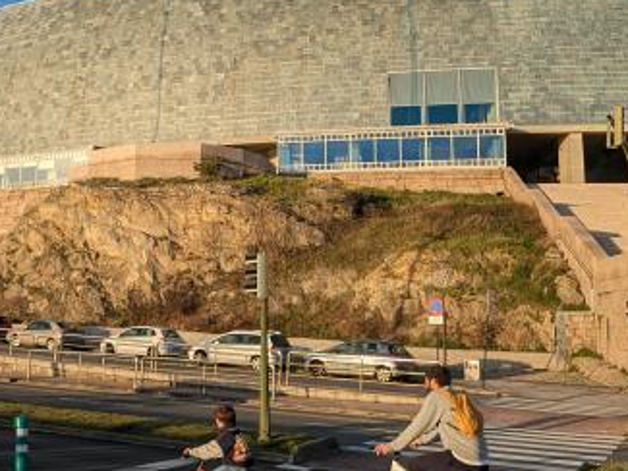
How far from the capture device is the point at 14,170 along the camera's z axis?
7017 cm

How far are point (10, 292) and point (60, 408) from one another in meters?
33.3

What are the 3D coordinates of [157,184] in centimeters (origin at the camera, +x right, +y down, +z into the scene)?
(-1060, -346, 5430)

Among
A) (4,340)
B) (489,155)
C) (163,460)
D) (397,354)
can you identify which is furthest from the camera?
(489,155)

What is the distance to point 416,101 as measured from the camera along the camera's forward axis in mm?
67035

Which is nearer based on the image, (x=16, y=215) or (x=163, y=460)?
(x=163, y=460)

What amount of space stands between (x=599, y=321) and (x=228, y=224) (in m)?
22.3

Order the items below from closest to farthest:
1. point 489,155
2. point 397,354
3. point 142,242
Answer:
point 397,354
point 142,242
point 489,155

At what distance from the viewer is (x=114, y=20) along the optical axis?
249 feet

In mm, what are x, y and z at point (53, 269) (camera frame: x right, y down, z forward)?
(-16578, 2182, 50437)

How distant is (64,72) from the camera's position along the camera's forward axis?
75593 millimetres

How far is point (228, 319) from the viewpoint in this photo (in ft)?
145

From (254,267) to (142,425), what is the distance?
415cm

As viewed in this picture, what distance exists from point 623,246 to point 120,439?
34.5 m

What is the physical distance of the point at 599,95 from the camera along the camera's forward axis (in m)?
66.7

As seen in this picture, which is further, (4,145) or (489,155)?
(4,145)

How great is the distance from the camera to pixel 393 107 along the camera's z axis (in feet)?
221

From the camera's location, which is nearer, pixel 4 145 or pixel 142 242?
pixel 142 242

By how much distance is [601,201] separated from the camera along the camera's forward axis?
5424cm

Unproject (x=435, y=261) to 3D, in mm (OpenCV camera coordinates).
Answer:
(6223, 1320, 43418)

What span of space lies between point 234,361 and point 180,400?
8.75 metres

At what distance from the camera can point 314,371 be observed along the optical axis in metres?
32.0

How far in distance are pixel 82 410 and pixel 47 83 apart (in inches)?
2449
